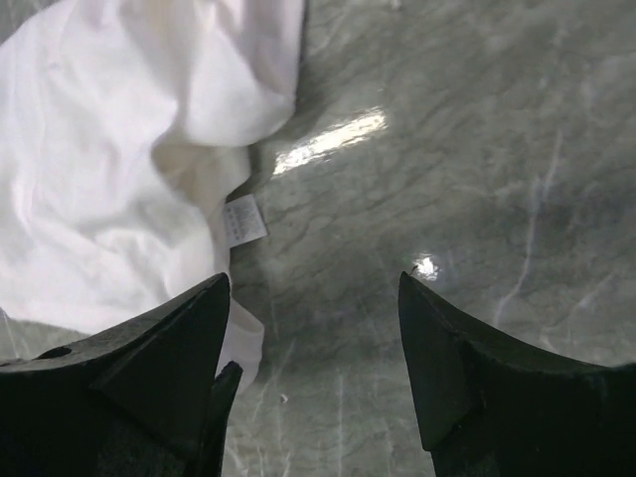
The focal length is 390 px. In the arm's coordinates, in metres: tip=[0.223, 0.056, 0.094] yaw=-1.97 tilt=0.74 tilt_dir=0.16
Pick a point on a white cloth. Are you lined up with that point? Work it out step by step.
White cloth: at (133, 99)
Going straight down, the gripper lands at: (384, 233)
Offset right in the image ≈ -0.131 m
Offset up in the image ≈ 0.075 m
Image right, in the arm's axes = (cos(yaw), sin(yaw)) = (cos(-1.97), sin(-1.97)) = (-0.389, -0.921)
Image up, in the arm's axes = (-sin(yaw), cos(yaw)) = (0.921, -0.389)
Move = offset right × image right + offset up × image up = -0.131 × (-0.389, -0.921) + 0.075 × (0.921, -0.389) = (0.120, 0.091) m
Target = tip + move = (0.223, 0.056) + (0.120, 0.091) = (0.343, 0.147) m
Distance to move = √(0.120² + 0.091²) = 0.151 m
Lined up (within 0.02 m)? 0.151 ≥ 0.02, so no
